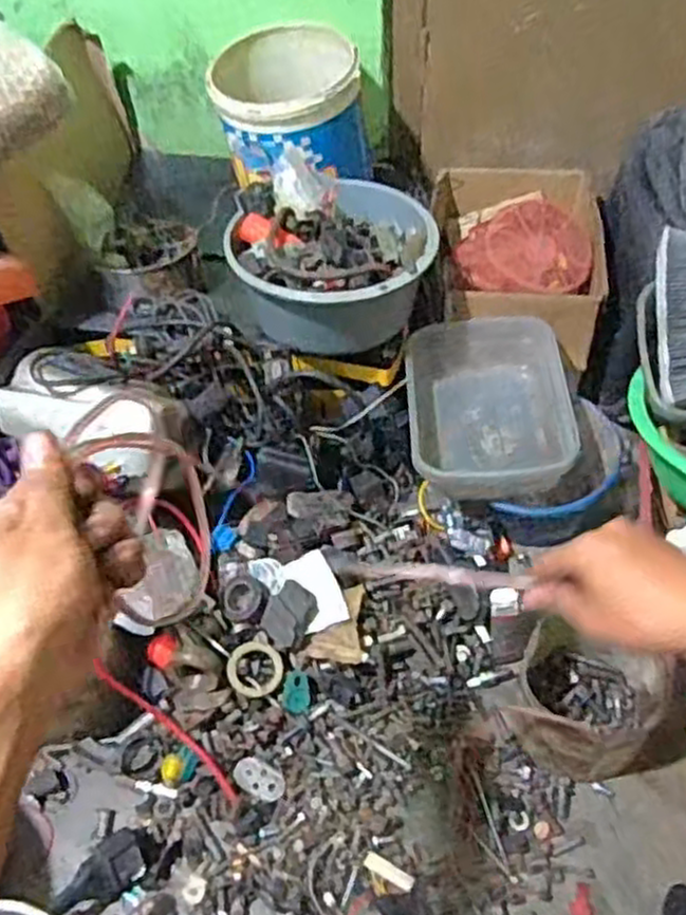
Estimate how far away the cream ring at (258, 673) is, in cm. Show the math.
Edge pixels: (257, 637), (257, 701)
Real size ≈ 6.6 cm
Apparent size = 701 − 637 = 64 px
Focal length ≈ 790 px
Depth = focal length × real size / apparent size = 790 × 6.6 / 64 = 81.5 cm
